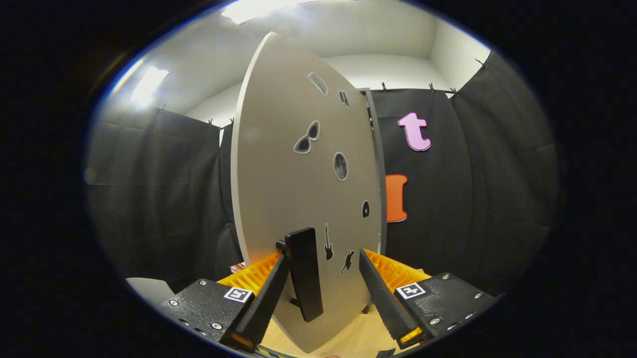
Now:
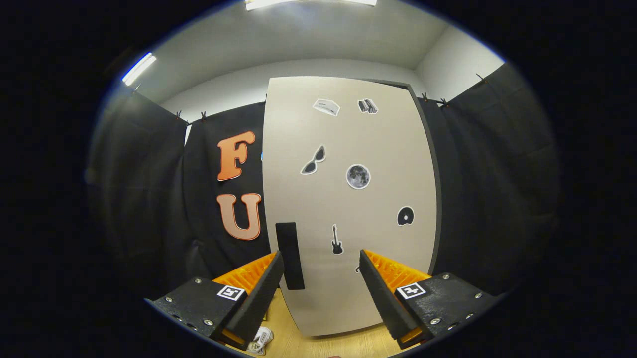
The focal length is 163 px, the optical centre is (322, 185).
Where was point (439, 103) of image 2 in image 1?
[448, 93]
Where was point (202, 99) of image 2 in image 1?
[226, 105]
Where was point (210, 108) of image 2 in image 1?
hidden
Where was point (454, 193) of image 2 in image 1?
[462, 186]
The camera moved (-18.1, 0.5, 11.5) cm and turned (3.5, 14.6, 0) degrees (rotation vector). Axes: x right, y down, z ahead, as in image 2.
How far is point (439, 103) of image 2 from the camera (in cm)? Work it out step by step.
In image 1: (448, 93)
Lens distortion: too large to triangulate
Depth by eye: about 80.7 cm
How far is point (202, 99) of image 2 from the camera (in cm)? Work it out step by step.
In image 1: (226, 105)
Lens distortion: too large to triangulate
Depth by eye: about 116.1 cm
